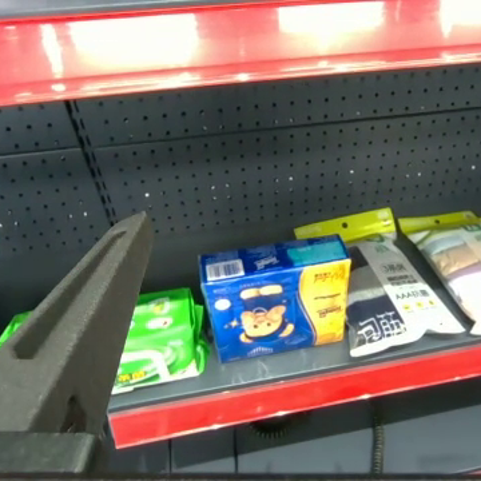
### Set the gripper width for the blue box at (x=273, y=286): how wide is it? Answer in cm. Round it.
Just about 16 cm.

